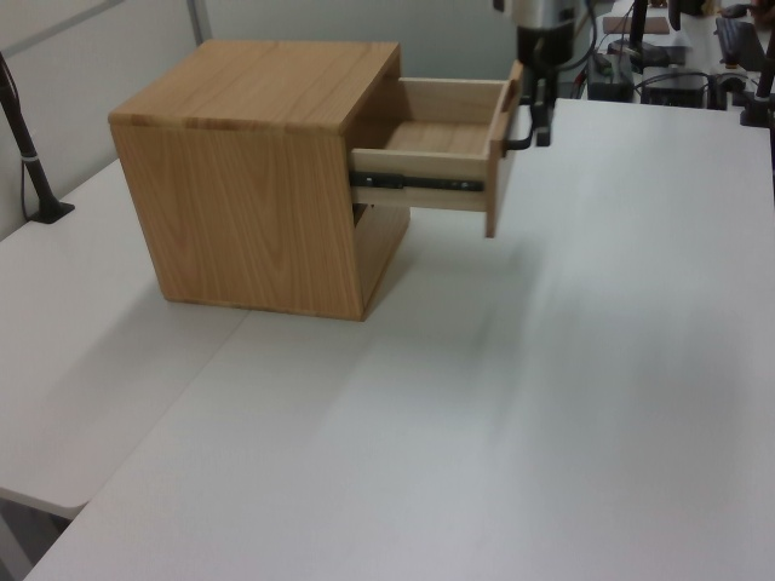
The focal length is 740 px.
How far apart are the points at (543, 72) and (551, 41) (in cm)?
4.1
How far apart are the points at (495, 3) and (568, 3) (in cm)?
11.4
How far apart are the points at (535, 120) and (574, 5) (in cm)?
15.9
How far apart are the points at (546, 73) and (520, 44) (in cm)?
5.3
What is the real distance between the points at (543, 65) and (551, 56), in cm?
1.6
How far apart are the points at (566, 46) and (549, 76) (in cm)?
4.3
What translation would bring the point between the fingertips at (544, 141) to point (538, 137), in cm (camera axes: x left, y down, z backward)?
1.1, -0.4, 0.9
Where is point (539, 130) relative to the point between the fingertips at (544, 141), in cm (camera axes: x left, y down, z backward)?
1.2, -1.1, 2.4
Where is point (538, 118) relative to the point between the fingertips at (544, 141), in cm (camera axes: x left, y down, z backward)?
2.0, -2.2, 5.3
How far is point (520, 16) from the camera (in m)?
0.951
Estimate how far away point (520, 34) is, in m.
0.976
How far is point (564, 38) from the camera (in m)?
0.962
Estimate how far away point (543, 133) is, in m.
1.065
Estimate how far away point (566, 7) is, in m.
0.932
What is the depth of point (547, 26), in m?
0.953
